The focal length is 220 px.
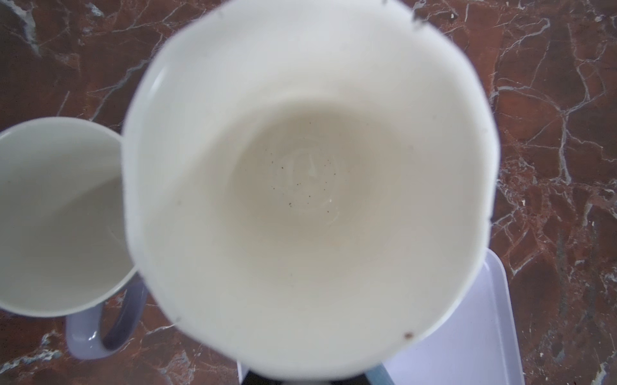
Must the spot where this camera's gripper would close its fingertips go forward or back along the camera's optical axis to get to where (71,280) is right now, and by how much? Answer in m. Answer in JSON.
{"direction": "forward", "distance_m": 0.023}

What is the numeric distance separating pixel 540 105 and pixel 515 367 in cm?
27.8

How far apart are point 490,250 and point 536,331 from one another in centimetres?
10.1

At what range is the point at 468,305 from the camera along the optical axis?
0.741 feet

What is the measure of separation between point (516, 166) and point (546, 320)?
0.166 m

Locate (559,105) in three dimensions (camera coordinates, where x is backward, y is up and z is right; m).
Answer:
(-0.265, 0.100, 0.310)

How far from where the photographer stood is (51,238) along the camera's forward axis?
0.426 feet

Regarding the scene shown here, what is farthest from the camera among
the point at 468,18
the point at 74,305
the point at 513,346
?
the point at 468,18

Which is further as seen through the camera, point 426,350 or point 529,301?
point 529,301

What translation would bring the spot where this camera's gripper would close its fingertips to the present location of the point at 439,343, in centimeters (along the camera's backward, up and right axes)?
(-12.4, -9.3, 13.4)

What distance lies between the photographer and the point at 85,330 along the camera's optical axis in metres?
0.113

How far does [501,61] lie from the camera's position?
255mm

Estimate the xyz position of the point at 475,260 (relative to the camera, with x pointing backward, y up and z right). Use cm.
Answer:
(-5.1, -1.5, 4.0)

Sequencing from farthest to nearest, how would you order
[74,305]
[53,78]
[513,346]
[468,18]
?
1. [468,18]
2. [513,346]
3. [53,78]
4. [74,305]

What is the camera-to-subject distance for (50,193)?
0.132m

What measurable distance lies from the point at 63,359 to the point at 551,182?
0.510 m

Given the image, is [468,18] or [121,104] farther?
[468,18]

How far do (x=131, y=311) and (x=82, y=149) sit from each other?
10.5 cm

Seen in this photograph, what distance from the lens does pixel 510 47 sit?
258mm

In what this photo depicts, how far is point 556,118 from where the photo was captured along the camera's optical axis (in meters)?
0.263

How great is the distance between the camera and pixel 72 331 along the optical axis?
112 millimetres

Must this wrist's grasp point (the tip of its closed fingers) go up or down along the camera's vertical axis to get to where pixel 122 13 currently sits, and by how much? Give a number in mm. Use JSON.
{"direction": "up", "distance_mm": 200}

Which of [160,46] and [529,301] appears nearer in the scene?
[160,46]

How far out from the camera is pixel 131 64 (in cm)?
19.2

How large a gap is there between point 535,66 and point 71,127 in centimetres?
43.9

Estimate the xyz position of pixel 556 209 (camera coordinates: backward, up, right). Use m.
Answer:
(-0.255, -0.020, 0.295)

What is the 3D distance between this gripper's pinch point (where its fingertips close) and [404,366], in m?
0.187
